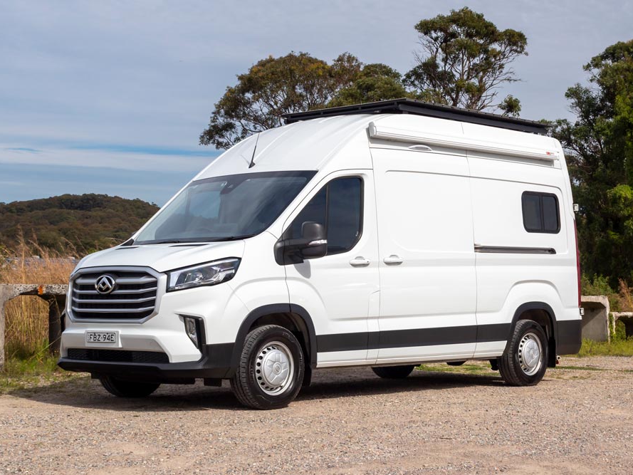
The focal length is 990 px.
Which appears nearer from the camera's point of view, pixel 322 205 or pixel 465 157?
pixel 322 205

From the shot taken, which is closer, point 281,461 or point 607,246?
point 281,461

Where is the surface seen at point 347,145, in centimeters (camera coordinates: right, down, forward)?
(30, -89, 955)

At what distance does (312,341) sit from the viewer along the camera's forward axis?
29.5ft

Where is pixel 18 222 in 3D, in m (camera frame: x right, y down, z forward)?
(-5.99, -0.30, 19.83)

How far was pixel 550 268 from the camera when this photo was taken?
1161 centimetres

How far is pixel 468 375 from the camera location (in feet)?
41.6

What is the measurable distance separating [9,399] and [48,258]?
16.2 ft

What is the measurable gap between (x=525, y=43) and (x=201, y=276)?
35.7 meters

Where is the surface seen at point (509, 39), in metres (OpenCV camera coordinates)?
(8.03, -8.24, 41.07)

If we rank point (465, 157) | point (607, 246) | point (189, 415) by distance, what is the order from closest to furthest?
point (189, 415)
point (465, 157)
point (607, 246)

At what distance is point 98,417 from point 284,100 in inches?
1567

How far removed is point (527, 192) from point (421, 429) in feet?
15.6

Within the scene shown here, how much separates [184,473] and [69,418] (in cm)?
253

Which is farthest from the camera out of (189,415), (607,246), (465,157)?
(607,246)

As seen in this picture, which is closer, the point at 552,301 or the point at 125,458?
the point at 125,458

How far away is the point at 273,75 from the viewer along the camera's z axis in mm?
46818

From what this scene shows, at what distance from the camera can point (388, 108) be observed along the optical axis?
10545 millimetres

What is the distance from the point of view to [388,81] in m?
41.9

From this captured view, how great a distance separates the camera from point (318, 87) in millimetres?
47187

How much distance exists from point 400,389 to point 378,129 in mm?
2962

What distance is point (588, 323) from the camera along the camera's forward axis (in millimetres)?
19018

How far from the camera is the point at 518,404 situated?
30.5 feet
